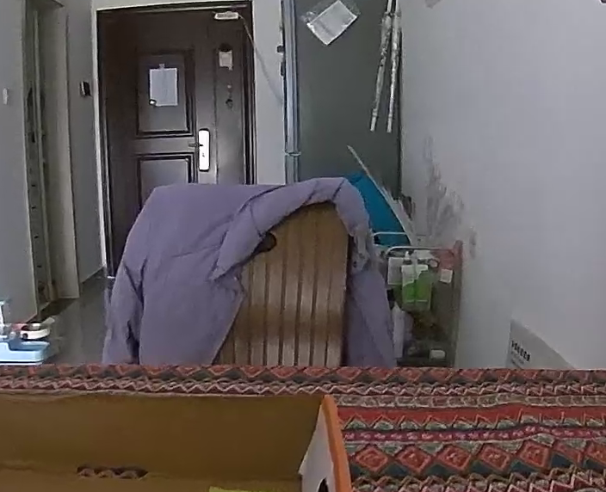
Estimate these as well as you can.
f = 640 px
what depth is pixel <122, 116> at 4699mm
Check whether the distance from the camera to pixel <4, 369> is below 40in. Yes
